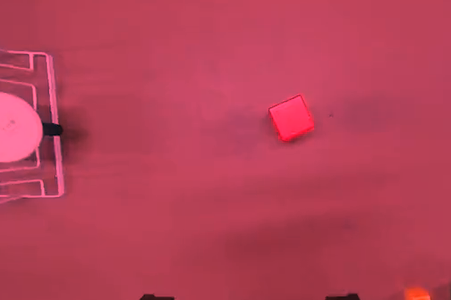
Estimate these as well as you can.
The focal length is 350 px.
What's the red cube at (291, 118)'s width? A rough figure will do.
2 in

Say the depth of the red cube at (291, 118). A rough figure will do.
18 in

